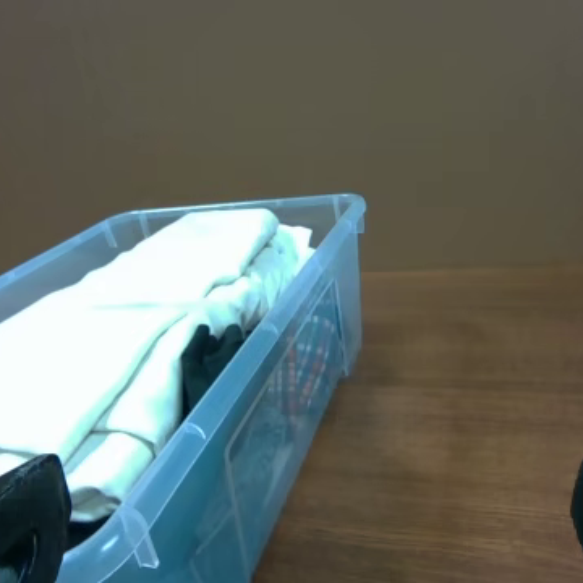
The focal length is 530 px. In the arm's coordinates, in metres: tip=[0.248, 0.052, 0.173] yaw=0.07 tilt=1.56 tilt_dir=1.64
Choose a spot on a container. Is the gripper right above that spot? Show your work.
Container: at (258, 381)
Going straight down, the gripper lands: below the image
Error right in the image: about -0.048 m
Error up in the image: about 0.141 m
Image right, in the arm's axes = (cos(yaw), sin(yaw)) = (cos(0.07), sin(0.07)) = (0.998, 0.070)
Image up, in the arm's axes = (-sin(yaw), cos(yaw)) = (-0.070, 0.998)
Move = error right * image right + error up * image up = -0.048 * (0.998, 0.070) + 0.141 * (-0.070, 0.998) = (-0.058, 0.137) m
Goal = tip + move = (0.248, 0.052) + (-0.058, 0.137) = (0.190, 0.189) m
Distance to move = sqrt((-0.058)^2 + 0.137^2) = 0.149 m
Lined up (within 0.02 m)? 0.149 >= 0.02, so no
